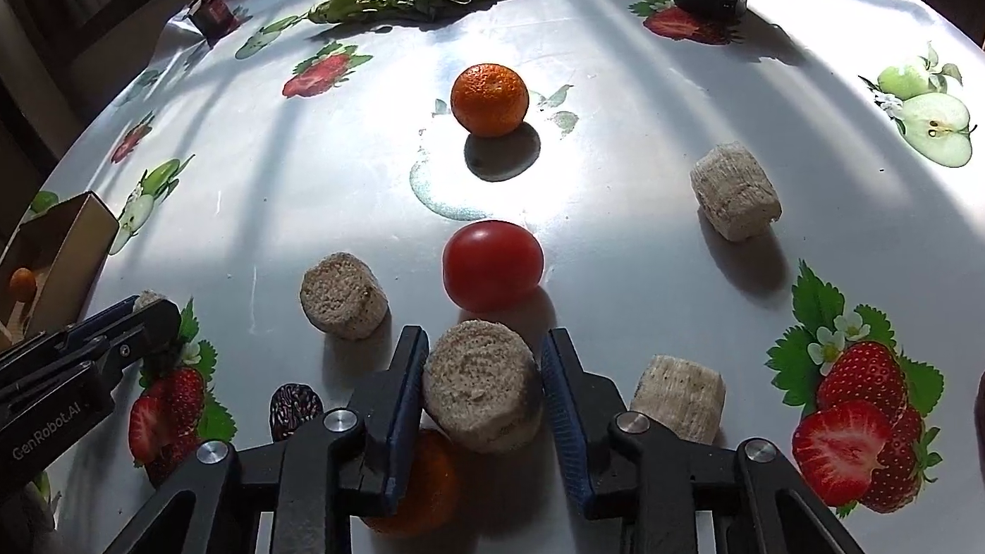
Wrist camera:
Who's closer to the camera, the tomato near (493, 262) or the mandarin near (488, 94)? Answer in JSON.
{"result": "tomato"}

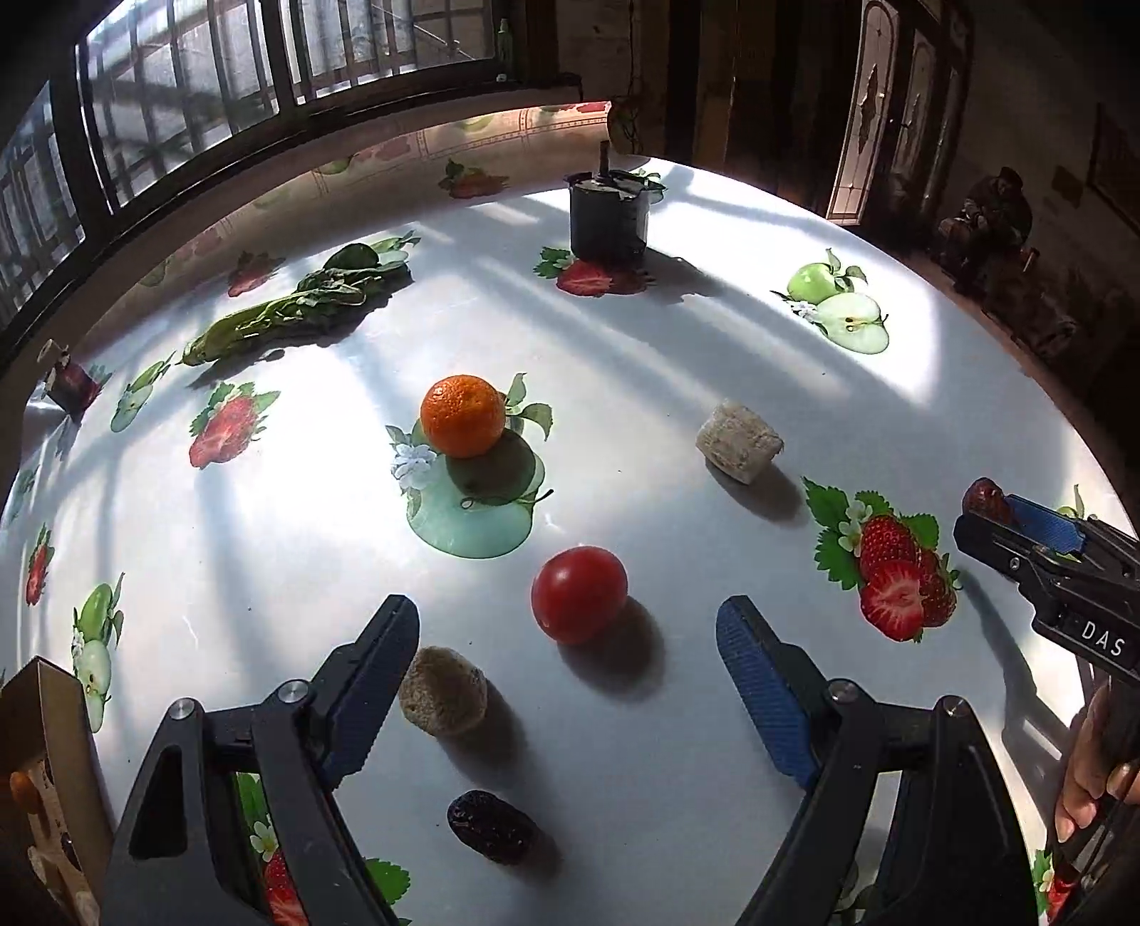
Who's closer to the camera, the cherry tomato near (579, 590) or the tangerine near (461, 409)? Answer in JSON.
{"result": "cherry tomato"}

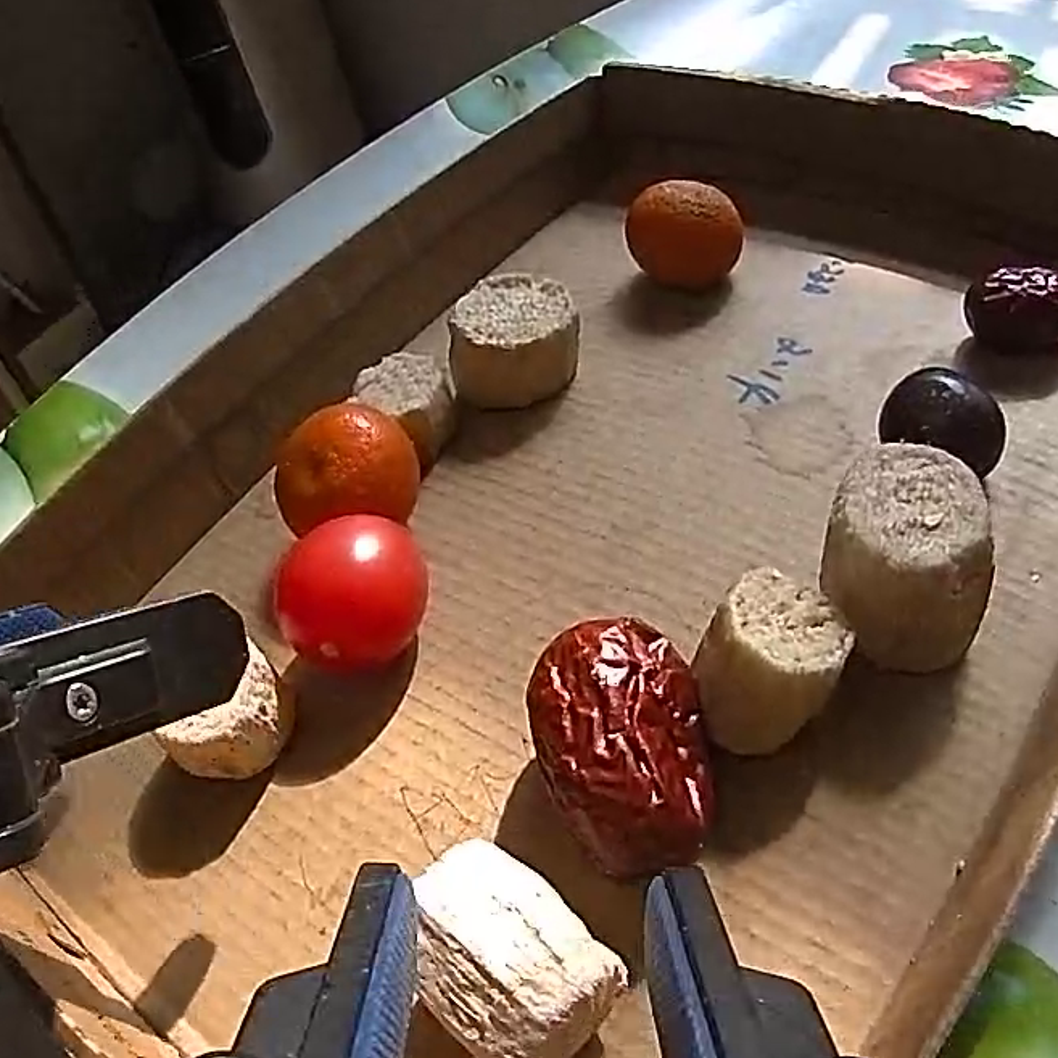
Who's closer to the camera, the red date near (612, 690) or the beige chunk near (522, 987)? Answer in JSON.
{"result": "beige chunk"}

